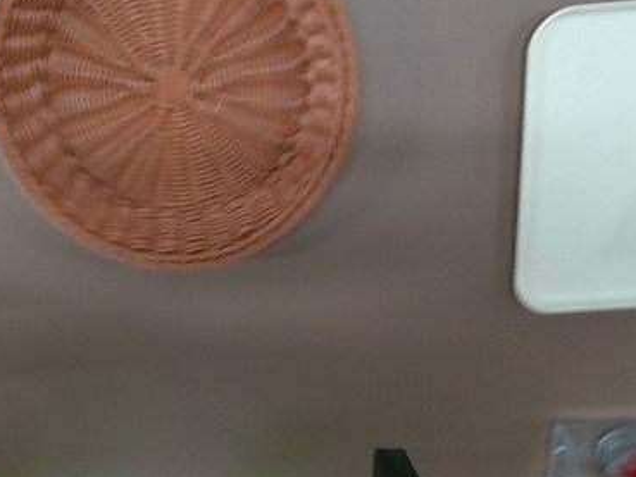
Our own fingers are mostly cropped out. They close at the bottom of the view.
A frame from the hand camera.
In end-effector coordinates, the vertical delta from the gripper's pointing axis to the basket seen at (169, 73) is 12.7 centimeters up.
The sideways correction needed to align the end effector with the basket seen at (169, 73) is 3.7 centimeters left.
Along the gripper's pointing direction, the basket seen at (169, 73) lies ahead of the fingertips by 41.3 centimeters.
